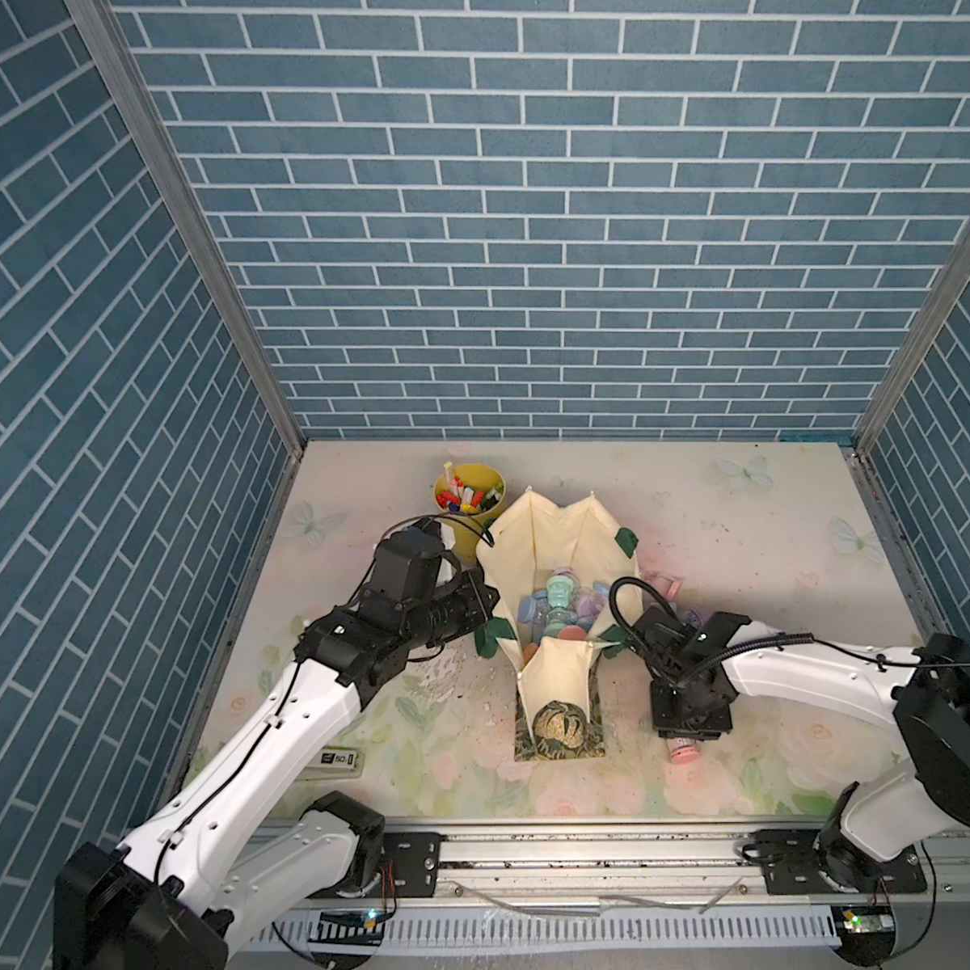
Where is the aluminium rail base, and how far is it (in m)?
(904, 896), 0.732 m
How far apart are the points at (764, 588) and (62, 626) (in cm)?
97.6
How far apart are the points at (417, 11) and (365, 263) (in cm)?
35.6
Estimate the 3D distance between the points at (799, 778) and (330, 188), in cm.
108.1
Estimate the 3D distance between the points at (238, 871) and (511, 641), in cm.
34.5
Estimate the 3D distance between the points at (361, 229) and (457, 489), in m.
0.430
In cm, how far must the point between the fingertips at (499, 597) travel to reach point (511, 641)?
6.8
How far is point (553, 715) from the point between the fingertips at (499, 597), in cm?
18.9
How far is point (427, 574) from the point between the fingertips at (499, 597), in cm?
20.0
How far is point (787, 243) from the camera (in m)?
0.948
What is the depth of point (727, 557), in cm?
107.4
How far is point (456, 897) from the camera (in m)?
0.733
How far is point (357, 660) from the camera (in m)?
0.527
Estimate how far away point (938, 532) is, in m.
1.042
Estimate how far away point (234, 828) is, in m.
0.428
